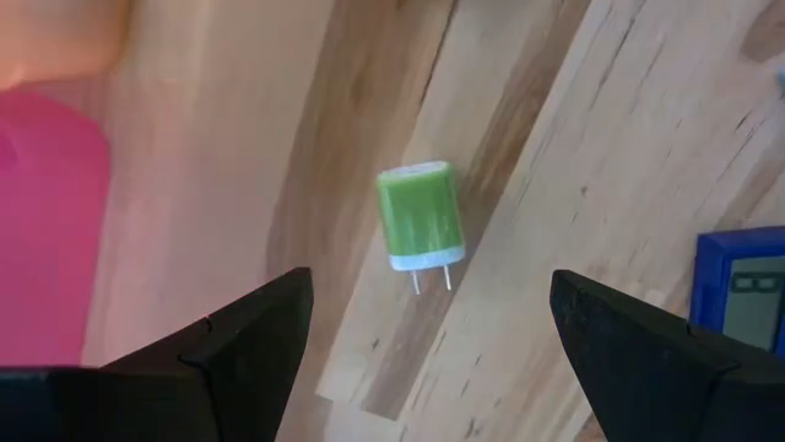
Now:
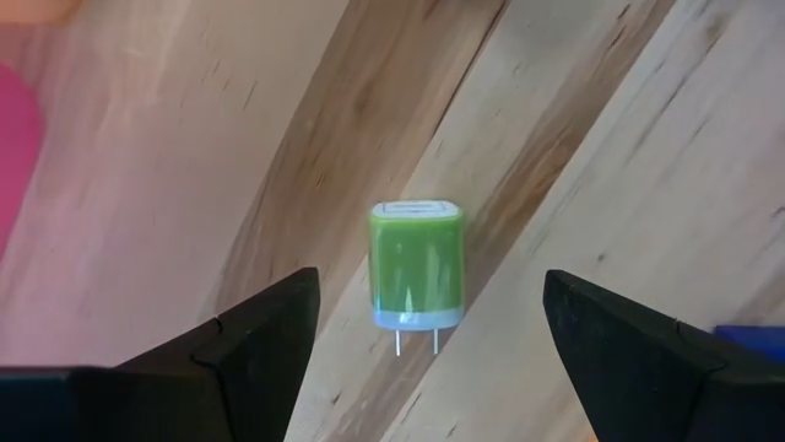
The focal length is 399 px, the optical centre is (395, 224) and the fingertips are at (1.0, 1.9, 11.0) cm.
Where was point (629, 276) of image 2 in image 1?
[611, 204]
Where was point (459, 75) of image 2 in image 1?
[434, 51]
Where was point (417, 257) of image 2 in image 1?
[418, 208]
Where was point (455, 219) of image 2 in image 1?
[446, 172]
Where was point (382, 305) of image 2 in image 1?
[396, 251]
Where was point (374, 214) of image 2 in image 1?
[380, 179]
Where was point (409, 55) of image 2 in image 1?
[389, 43]
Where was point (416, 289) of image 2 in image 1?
[421, 234]
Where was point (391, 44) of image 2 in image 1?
[374, 36]
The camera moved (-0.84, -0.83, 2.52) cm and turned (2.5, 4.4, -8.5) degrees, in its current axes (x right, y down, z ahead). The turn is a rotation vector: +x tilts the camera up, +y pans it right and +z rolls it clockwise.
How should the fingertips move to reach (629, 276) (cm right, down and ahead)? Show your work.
Same point in image 1: (611, 204)
Lens distortion: small
With the camera's turn undone = (611, 204) rotated by (-2.5, -4.4, 8.5) degrees = (572, 251)
Parallax in x = 572 − 629 = -57 px
Pixels from centre = 572 − 395 = 177 px
Depth = (focal length × move right − pixels from centre × move ahead) / parallax = (399 × (-0.84) − 177 × 2.52) / (-57) = (-335.16 − 446.04) / (-57) = -781.2 / (-57) = 13.7 cm
Right of the camera = (x − centre x) × depth / focal length = (629 − 395) × 13.7 / 399 = 8.0 cm
Down from the camera = (y − centre y) × depth / focal length = (276 − 224) × 13.7 / 399 = 1.8 cm
Offset = (right, down, depth) − fingertips = (8.0, 1.8, 13.7) − (1.0, 1.9, 11.0) = (7.0, -0.1, 2.7) cm
If I closed now, would that point be between the fingertips? no
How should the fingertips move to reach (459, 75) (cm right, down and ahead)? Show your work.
Same point in image 1: (434, 51)
Lens distortion: small
With the camera's turn undone = (434, 51) rotated by (-2.5, -4.4, 8.5) degrees = (426, 78)
Parallax in x = 426 − 459 = -33 px
Pixels from centre = 426 − 395 = 31 px
Depth = (focal length × move right − pixels from centre × move ahead) / parallax = (399 × (-0.84) − 31 × 2.52) / (-33) = (-335.16 − 78.12) / (-33) = -413.28 / (-33) = 12.5 cm
Right of the camera = (x − centre x) × depth / focal length = (459 − 395) × 12.5 / 399 = 2.0 cm
Down from the camera = (y − centre y) × depth / focal length = (75 − 224) × 12.5 / 399 = -4.7 cm
Offset = (right, down, depth) − fingertips = (2.0, -4.7, 12.5) − (1.0, 1.9, 11.0) = (1.0, -6.6, 1.5) cm
If I closed now, would that point be between the fingertips? no
